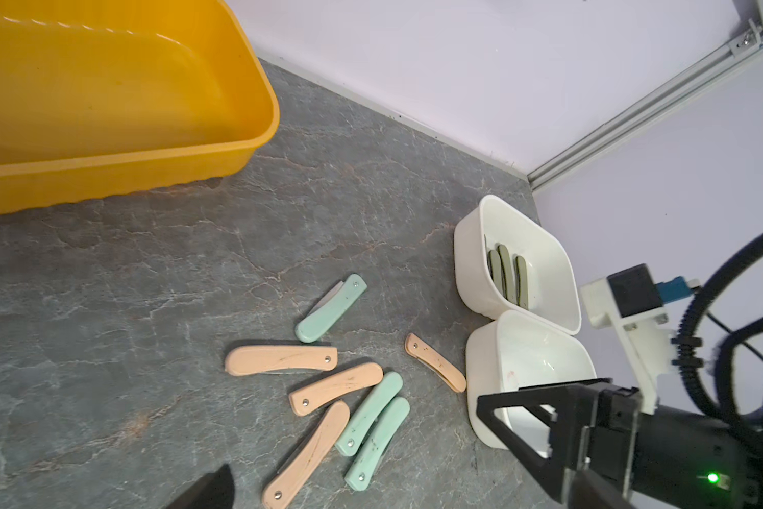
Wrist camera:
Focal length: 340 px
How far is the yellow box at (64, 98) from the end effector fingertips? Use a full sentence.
Measured at the fingertips, my distance to the yellow box is 35.9 centimetres.
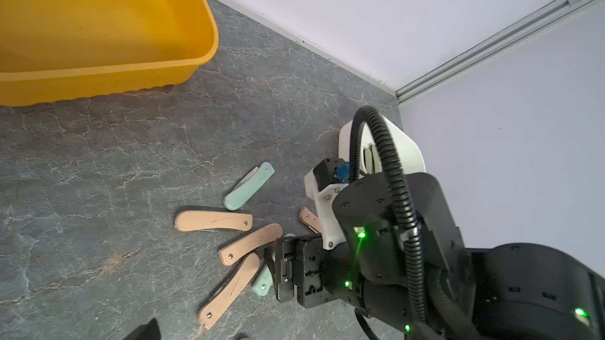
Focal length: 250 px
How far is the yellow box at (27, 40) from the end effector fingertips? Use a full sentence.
Measured at the fingertips, my distance to the yellow box is 33.7 centimetres.
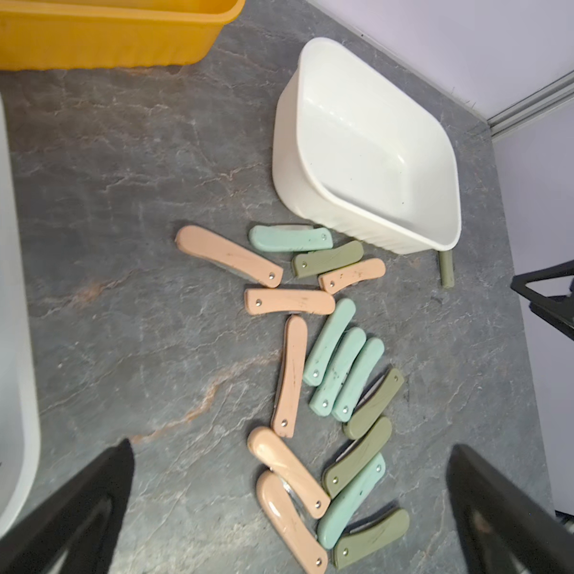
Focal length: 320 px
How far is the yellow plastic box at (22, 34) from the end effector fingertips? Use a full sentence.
Measured at the fingertips, my distance to the yellow plastic box at (22, 34) is 25.6 centimetres.
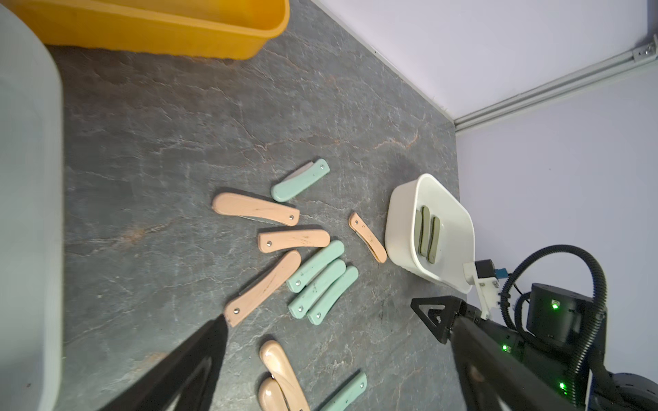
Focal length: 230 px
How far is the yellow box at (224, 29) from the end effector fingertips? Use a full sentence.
Measured at the fingertips, my distance to the yellow box is 24.5 centimetres.
